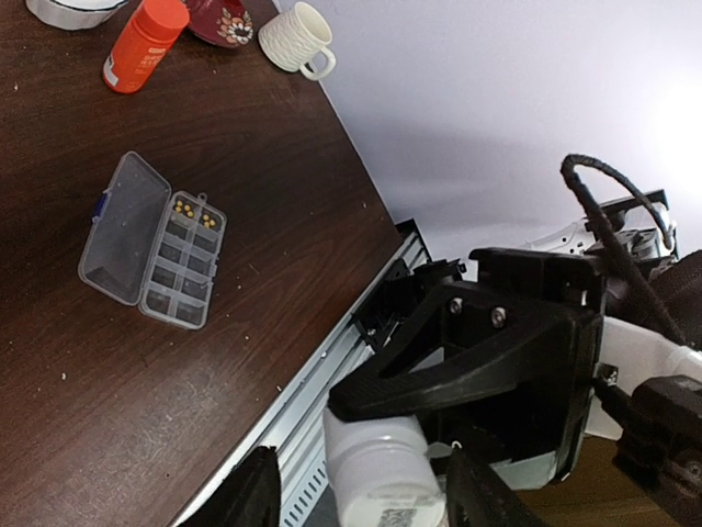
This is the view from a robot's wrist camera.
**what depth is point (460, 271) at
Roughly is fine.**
Roughly 0.50m

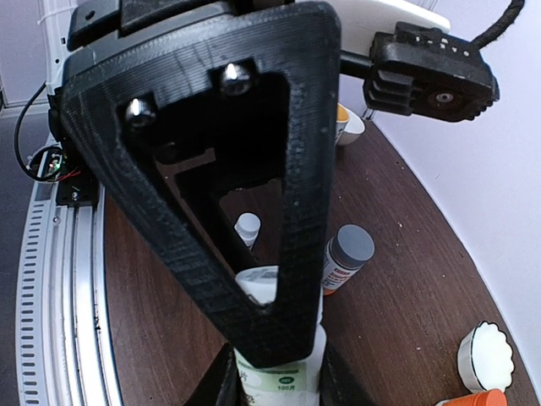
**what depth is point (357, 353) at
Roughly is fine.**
Roughly 0.34m

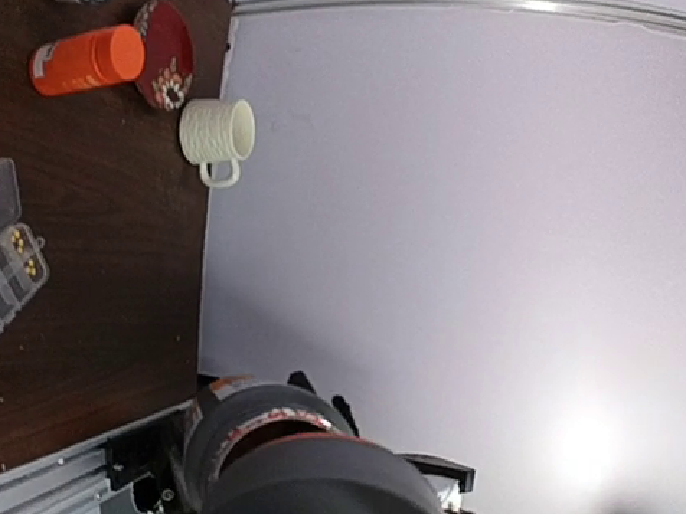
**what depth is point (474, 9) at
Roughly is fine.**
Roughly 0.79m

